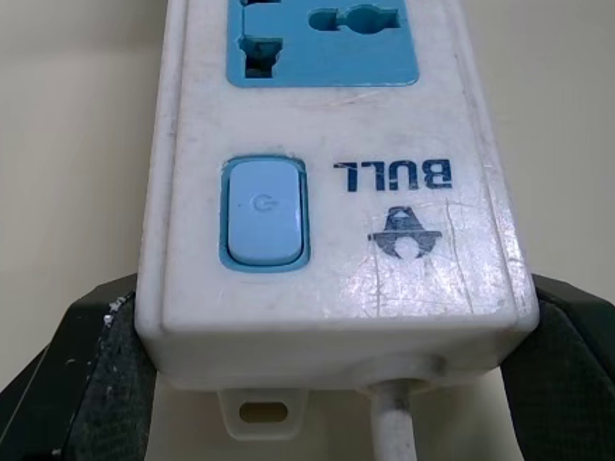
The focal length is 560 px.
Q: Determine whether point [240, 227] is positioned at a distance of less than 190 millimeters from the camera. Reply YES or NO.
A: YES
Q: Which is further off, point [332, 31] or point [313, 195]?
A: Point [332, 31]
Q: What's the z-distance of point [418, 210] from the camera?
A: 83 millimeters
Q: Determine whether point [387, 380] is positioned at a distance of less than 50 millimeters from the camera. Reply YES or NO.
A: NO
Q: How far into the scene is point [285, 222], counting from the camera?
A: 80 millimeters
